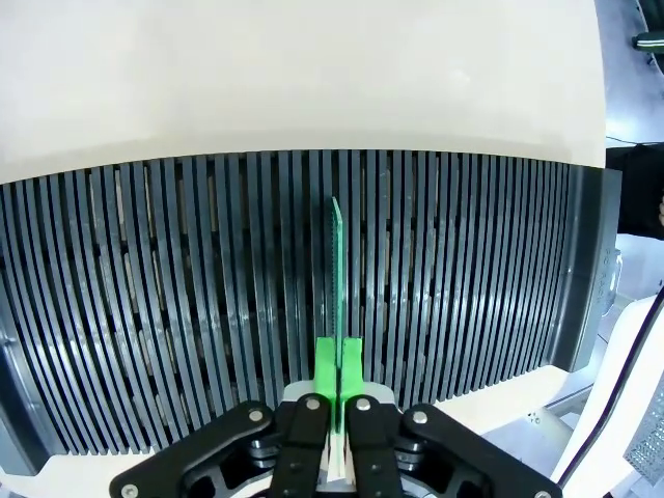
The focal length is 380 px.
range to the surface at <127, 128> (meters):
0.172
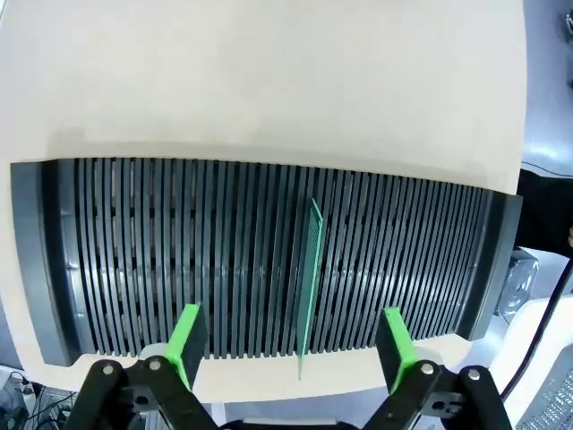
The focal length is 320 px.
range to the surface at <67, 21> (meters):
0.187
